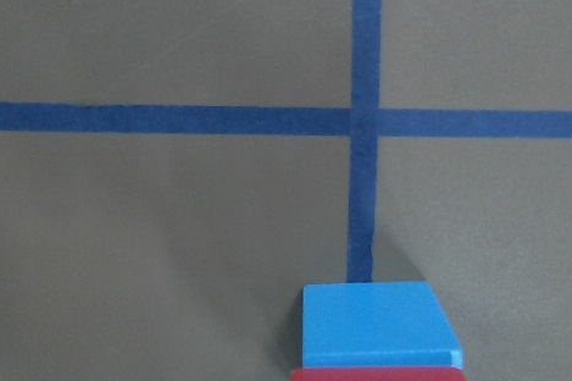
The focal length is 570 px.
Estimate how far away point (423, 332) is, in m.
0.18
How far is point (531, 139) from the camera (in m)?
0.21
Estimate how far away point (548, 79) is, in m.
0.20
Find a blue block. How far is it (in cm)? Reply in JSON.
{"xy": [357, 324], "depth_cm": 18.4}
